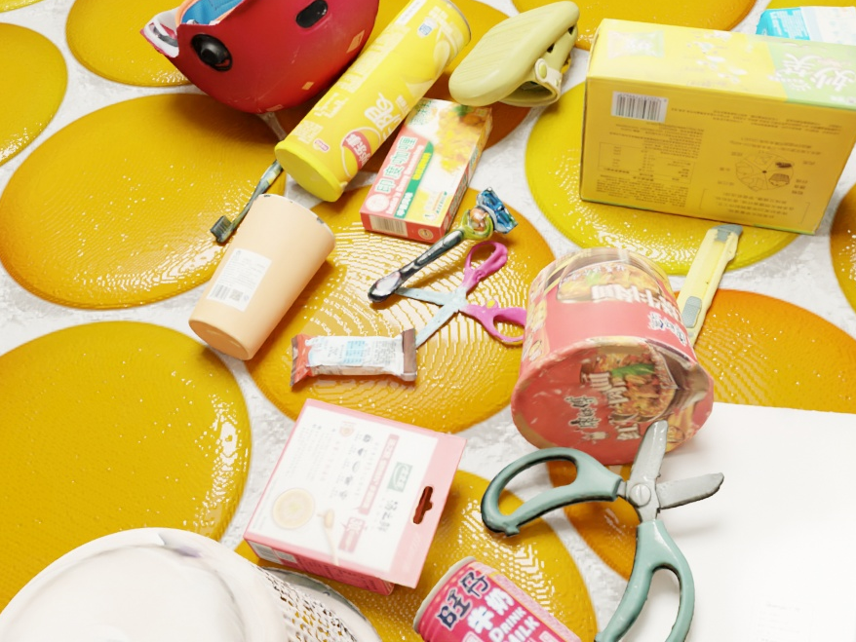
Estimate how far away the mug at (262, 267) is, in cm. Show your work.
Edge pixels: (307, 208), (208, 345)
Physical size ≈ 13.9 cm
Size in pixels = √((307 − 208)² + (345 − 208)²) = 169 px
Focal length ≈ 890 px
Depth = focal length × physical size ÷ size in pixels = 890 × 13.9 ÷ 169 = 73.2 cm
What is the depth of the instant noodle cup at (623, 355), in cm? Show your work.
Edge pixels: (611, 247), (611, 464)
Physical size ≈ 15.7 cm
Size in pixels = 464 − 247 = 217 px
Depth = focal length × physical size ÷ size in pixels = 890 × 15.7 ÷ 217 = 64.4 cm
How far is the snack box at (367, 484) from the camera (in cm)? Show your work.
Edge pixels: (271, 473), (439, 521)
Physical size ≈ 12.4 cm
Size in pixels = √((439 − 271)² + (521 − 473)²) = 175 px
Depth = focal length × physical size ÷ size in pixels = 890 × 12.4 ÷ 175 = 63.1 cm
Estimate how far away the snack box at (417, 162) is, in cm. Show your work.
Edge pixels: (455, 102), (397, 236)
Physical size ≈ 13.5 cm
Size in pixels = √((455 − 397)² + (236 − 102)²) = 146 px
Depth = focal length × physical size ÷ size in pixels = 890 × 13.5 ÷ 146 = 82.3 cm
